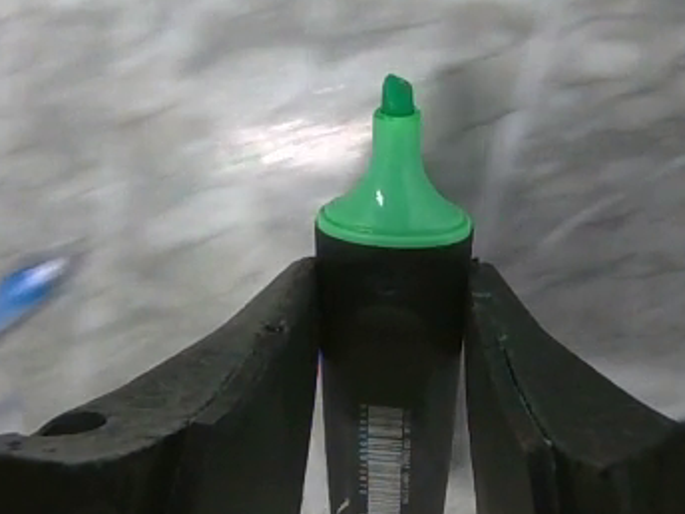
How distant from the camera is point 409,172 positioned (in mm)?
128

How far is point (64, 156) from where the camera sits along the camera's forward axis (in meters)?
0.171

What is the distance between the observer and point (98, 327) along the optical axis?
0.190 metres

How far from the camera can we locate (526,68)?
137 millimetres

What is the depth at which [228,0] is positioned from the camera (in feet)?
0.480

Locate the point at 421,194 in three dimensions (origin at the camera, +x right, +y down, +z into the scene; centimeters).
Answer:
(1.3, -1.1, 13.0)

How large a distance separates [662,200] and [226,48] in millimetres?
88

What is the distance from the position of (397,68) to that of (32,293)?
0.097m

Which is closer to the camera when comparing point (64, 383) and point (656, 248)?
point (656, 248)

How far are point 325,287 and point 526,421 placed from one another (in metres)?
0.068

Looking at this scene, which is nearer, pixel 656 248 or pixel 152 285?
pixel 656 248

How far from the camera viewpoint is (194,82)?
0.156 meters

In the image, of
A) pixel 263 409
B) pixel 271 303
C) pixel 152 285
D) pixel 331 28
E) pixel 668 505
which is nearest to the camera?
pixel 668 505

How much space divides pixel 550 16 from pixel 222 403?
89 millimetres

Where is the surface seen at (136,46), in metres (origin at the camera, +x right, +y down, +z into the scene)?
(-0.040, -0.041, 0.155)

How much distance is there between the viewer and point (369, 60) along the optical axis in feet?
0.473

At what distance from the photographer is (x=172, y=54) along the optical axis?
154 mm

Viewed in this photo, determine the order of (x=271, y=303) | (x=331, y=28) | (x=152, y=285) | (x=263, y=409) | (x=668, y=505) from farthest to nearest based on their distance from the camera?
(x=152, y=285) > (x=331, y=28) > (x=271, y=303) > (x=263, y=409) > (x=668, y=505)

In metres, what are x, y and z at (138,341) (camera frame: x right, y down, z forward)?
(-0.047, 0.019, 0.188)

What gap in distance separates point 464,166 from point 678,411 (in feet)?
0.227

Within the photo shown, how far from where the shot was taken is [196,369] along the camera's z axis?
3.77 inches
